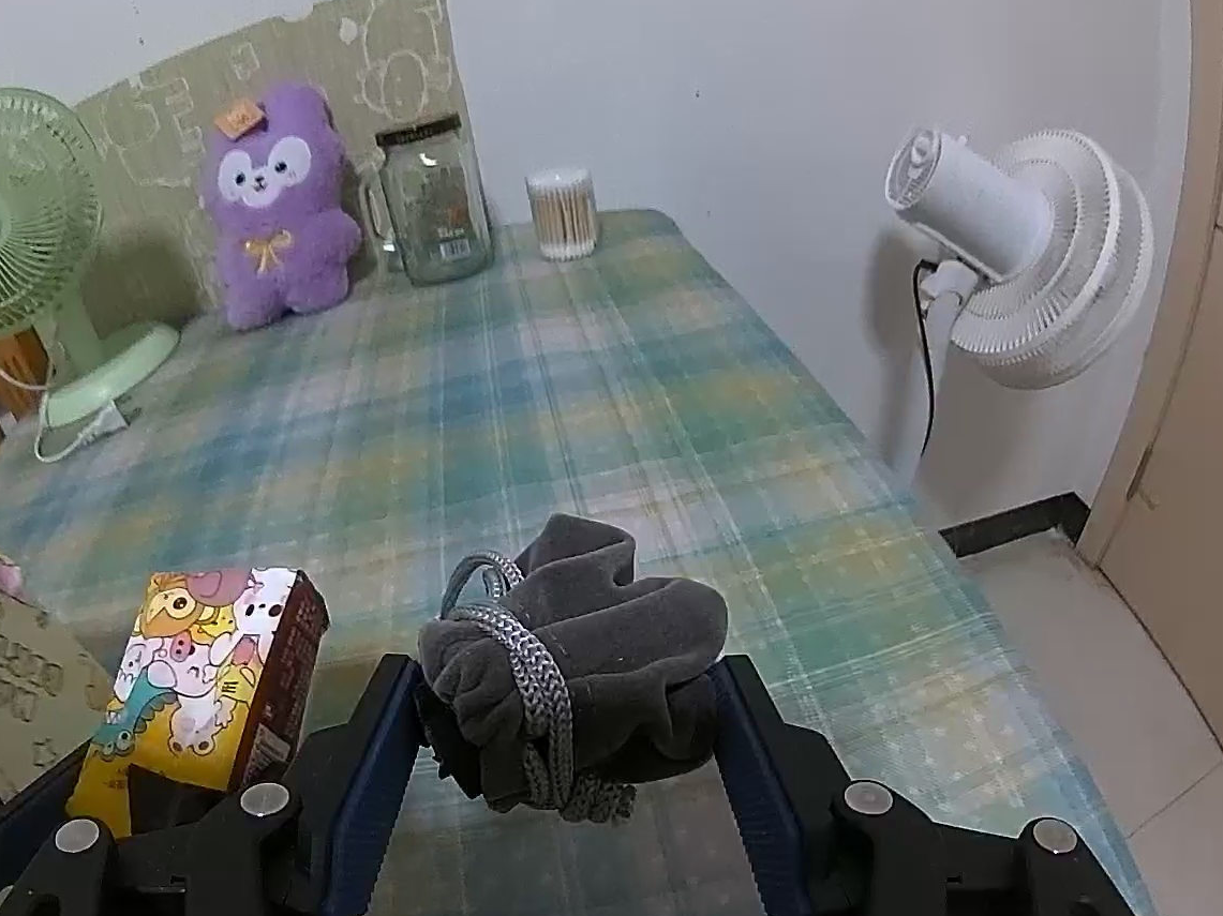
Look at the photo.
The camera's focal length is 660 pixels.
Query: For a two-finger grasp, how wide is the grey drawstring pouch near [572, 686]?
(A) 0.109 metres
(B) 0.051 metres
(C) 0.233 metres
(D) 0.498 metres
Result: B
Query: what is distance between the box near [209, 695] and the white floor fan near [1043, 231]
(A) 0.698 metres
(B) 1.330 metres
Result: A
Query: So how far away from us is the box near [209, 695] in this picture?
(A) 0.084 metres
(B) 0.125 metres
Result: B
Query: Which is more close to camera, the grey drawstring pouch near [572, 686] or the white floor fan near [1043, 231]?
(A) the white floor fan
(B) the grey drawstring pouch
Result: B
